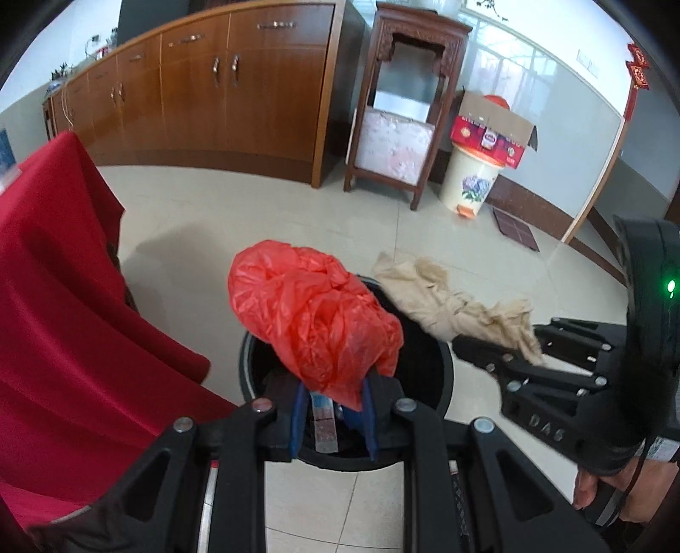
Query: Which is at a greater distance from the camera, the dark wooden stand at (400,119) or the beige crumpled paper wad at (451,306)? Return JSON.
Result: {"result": "dark wooden stand"}
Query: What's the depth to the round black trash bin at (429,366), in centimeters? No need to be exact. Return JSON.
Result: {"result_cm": 32}
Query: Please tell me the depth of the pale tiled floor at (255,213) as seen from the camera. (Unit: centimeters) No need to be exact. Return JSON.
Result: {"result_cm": 82}
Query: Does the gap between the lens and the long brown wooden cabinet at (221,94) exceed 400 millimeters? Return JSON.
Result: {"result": true}
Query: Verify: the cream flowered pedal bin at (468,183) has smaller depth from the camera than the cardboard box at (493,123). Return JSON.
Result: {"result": false}
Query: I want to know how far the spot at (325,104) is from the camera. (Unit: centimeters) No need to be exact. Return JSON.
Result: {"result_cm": 72}
